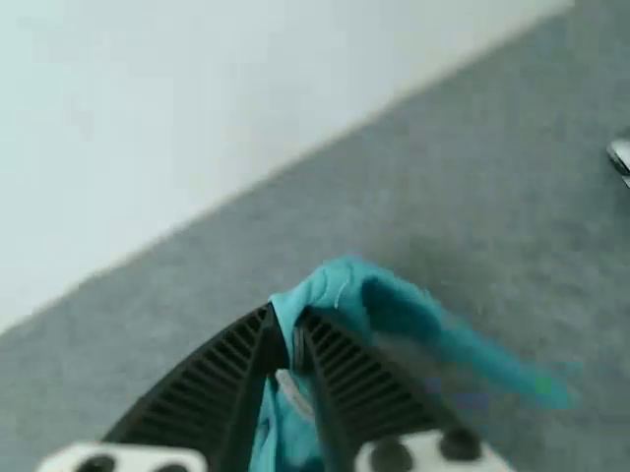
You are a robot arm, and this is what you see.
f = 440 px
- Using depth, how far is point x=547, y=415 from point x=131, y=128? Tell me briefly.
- I'd say 41.4 cm.
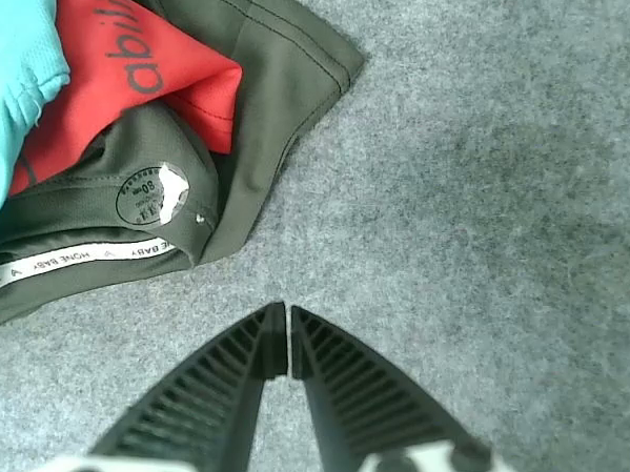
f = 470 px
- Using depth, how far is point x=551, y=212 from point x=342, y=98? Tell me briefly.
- I'd say 11.0 cm.
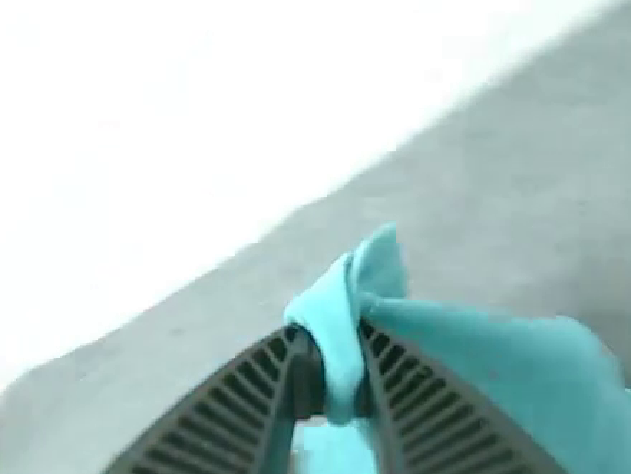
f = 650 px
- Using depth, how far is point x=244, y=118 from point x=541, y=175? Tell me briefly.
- I'd say 24.9 cm.
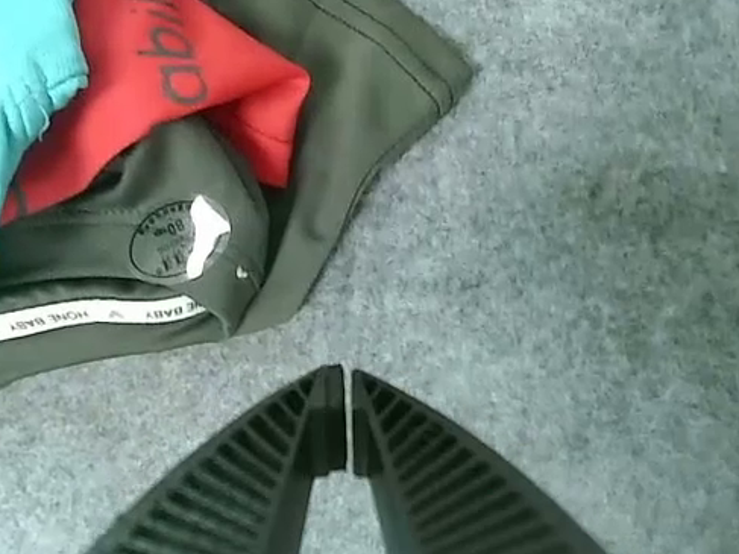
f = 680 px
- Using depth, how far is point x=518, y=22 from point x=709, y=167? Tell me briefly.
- I'd say 8.3 cm.
